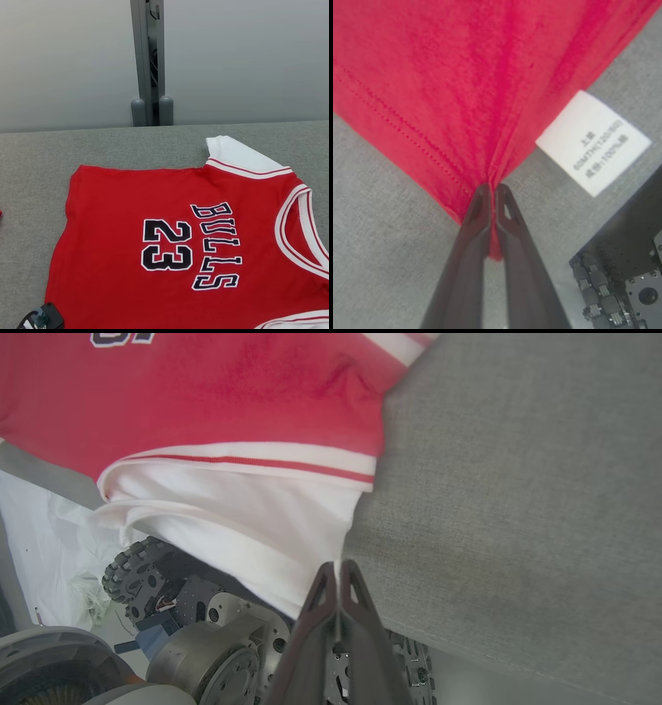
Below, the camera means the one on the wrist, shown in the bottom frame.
Q: What's the camera depth reading for the spot at column 512, row 415? (Unit: centimeters)
A: 10
Q: Which is further off, the spot at column 528, row 340 or the spot at column 180, row 415?
A: spot at column 180, row 415
Q: Range to the spot at column 496, row 371? (Unit: centimeters)
A: 10
Q: Report the depth value at the spot at column 469, row 386. (Unit: centimeters)
A: 10
Q: How far back from the lens is the spot at column 448, row 409? (Unit: centimeters)
A: 10
Q: How far apart are the spot at column 180, row 415 and the spot at column 448, row 409 in real space, point to point? (Unit: centimeters)
A: 14
Q: Can you measure the spot at column 496, row 371 to the spot at column 435, row 525? (Unit: centimeters)
A: 6
